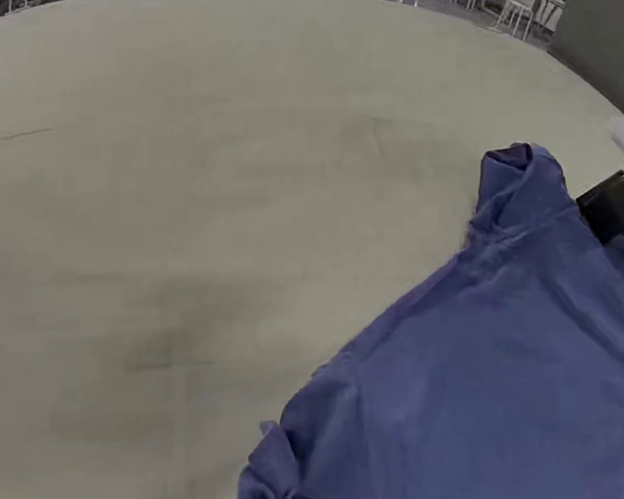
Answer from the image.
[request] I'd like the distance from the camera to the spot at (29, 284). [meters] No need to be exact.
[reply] roughly 0.23 m
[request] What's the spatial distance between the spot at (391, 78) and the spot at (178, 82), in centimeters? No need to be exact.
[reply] roughly 29 cm
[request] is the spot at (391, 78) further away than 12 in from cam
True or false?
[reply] true
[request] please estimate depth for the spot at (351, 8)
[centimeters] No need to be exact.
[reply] roughly 86 cm
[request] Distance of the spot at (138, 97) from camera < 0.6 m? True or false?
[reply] true
